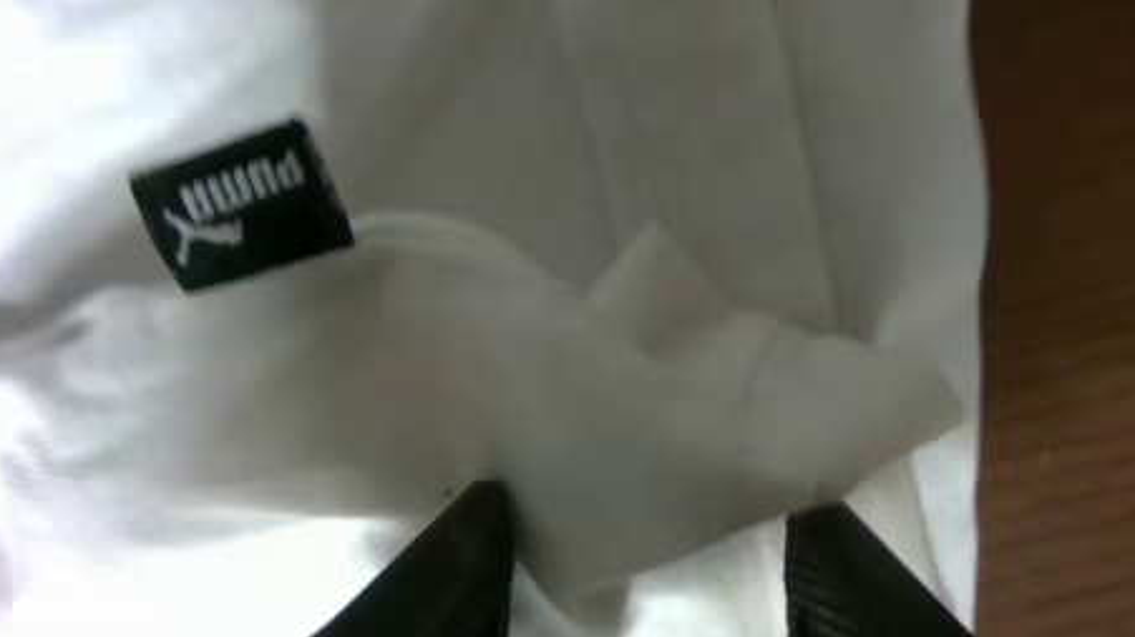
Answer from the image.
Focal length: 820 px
To fit around the small black cloth label located at (240, 207), the fingers should spread 1.6 cm.
The estimated length of the small black cloth label located at (240, 207) is 2.3 cm.
